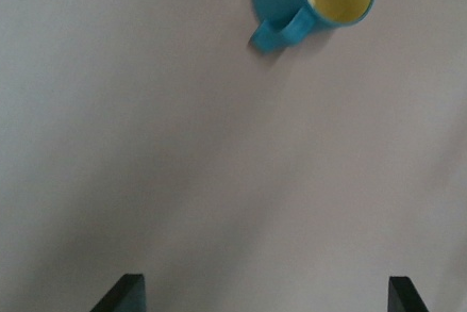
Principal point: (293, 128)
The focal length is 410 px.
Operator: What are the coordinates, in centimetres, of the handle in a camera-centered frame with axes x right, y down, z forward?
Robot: (-2.5, -8.3, 38.6)
